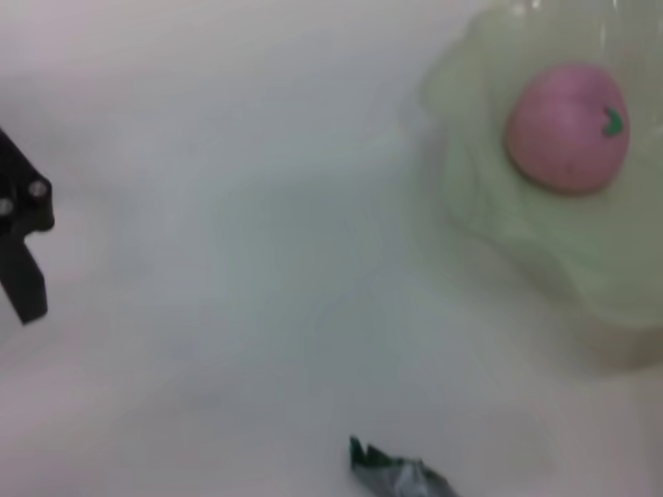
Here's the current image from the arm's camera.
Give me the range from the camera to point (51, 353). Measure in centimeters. 27.0 cm
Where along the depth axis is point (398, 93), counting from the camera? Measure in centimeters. 38.1 cm
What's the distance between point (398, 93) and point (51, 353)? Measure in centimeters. 23.8 cm
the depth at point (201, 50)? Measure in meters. 0.391 m
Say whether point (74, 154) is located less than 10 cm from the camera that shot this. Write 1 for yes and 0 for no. 0
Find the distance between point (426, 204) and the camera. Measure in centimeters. 33.3 cm
